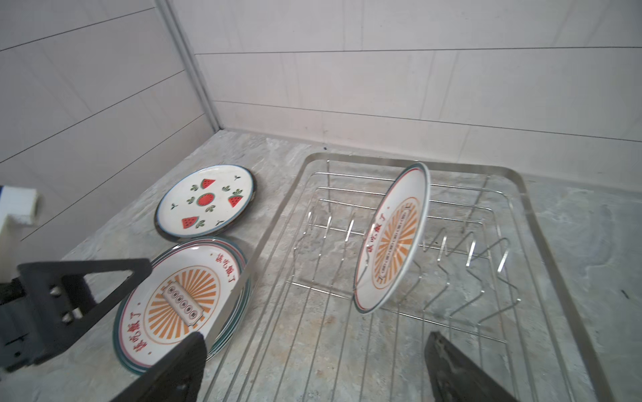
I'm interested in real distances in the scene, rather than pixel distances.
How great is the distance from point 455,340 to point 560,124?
16.09 inches

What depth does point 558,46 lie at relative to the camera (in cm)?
34.2

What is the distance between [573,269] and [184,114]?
36.36 inches

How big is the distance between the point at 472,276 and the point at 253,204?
1.368 feet

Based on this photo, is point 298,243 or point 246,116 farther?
point 246,116

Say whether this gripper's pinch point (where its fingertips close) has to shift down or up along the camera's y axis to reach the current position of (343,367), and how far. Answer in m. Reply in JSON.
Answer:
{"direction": "down", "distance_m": 0.127}

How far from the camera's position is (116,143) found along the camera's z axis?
56.5 cm

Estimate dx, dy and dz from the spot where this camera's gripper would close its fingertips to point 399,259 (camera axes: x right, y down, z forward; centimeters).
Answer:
(9.9, -0.7, 14.8)

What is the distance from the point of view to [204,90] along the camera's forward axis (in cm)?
71.2

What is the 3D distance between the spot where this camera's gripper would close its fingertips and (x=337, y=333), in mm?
240

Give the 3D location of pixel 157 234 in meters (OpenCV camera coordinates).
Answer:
(-0.323, 0.034, 0.480)

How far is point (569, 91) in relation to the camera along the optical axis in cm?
36.6

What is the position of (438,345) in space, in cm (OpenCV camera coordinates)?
(4.8, 4.4, 8.2)

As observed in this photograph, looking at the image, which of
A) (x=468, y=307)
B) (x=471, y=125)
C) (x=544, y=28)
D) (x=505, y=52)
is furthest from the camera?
(x=471, y=125)

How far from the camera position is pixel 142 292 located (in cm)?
35.7

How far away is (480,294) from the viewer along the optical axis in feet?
1.032

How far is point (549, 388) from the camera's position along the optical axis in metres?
0.246

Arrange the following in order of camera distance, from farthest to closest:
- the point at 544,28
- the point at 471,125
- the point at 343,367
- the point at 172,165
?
the point at 172,165 → the point at 471,125 → the point at 544,28 → the point at 343,367

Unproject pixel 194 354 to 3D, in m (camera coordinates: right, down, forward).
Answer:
(-0.043, 0.048, 0.084)

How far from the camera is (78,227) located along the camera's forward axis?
1.749 feet

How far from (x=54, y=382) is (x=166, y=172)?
50.9 cm

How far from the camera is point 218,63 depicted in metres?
0.633

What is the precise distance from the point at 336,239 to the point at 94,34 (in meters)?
0.662

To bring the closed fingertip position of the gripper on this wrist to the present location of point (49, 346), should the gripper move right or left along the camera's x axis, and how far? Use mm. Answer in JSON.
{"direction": "left", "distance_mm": 187}

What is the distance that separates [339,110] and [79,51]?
1.868 feet

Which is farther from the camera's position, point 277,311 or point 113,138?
point 113,138

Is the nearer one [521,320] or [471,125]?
[521,320]
